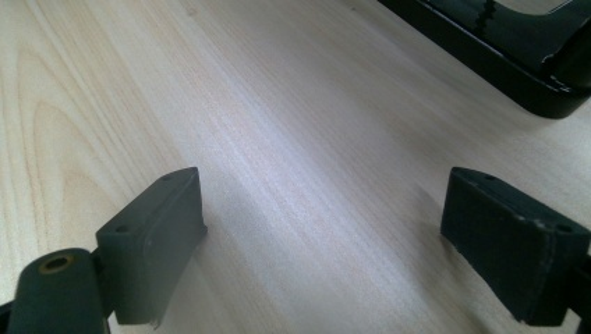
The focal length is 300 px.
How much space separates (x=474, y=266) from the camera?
0.077 m

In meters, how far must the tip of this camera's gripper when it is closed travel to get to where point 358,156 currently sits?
0.019

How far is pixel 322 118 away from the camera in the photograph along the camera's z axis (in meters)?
0.124

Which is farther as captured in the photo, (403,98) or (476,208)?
(403,98)

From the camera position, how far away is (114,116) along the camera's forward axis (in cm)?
12.6

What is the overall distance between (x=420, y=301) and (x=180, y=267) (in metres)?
0.069

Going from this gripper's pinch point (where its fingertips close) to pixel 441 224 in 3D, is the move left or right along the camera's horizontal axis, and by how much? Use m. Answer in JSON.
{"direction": "right", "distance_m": 0.040}

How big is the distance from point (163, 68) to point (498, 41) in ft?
0.479

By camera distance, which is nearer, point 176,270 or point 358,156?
point 176,270

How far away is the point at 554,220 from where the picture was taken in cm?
6.1

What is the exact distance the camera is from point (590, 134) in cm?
11.8

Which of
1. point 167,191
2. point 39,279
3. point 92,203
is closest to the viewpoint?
point 39,279

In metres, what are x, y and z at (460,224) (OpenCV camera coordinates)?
(0.045, 0.016, 0.081)

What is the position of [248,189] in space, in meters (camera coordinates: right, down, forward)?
(-0.017, 0.008, 0.109)

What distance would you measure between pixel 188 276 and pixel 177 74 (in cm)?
9.0

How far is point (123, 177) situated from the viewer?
11.2 cm

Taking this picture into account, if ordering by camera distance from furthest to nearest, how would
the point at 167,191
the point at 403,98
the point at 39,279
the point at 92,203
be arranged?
the point at 403,98 > the point at 92,203 > the point at 167,191 > the point at 39,279

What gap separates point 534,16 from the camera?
0.131 metres

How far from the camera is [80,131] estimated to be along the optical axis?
4.83 inches

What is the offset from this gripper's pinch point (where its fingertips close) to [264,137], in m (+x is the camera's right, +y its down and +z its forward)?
(-0.021, -0.018, 0.008)

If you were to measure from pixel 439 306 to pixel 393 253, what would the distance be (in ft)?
0.063

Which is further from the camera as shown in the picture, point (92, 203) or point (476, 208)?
point (92, 203)

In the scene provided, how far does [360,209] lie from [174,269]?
0.062 meters

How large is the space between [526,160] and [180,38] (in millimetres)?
160

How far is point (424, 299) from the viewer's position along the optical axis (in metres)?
0.090

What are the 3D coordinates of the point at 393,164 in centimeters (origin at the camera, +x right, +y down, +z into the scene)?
(3.7, -0.1, 11.3)

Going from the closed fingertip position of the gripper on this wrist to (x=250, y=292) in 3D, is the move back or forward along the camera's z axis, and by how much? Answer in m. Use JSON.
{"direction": "back", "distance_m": 0.020}
